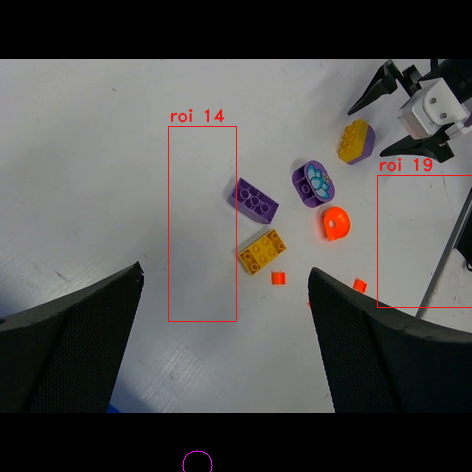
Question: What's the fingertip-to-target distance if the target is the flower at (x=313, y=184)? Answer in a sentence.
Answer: The fingertips are 289 mm from the flower at (x=313, y=184).

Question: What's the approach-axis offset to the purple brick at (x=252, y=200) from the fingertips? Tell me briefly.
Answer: About 196 mm, forward only.

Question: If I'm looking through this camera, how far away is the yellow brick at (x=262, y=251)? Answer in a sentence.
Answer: It's about 363 mm away.

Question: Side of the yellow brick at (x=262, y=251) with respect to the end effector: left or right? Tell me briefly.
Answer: Easy: right.

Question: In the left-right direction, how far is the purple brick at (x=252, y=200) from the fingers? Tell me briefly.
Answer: 26 mm right, roughly.

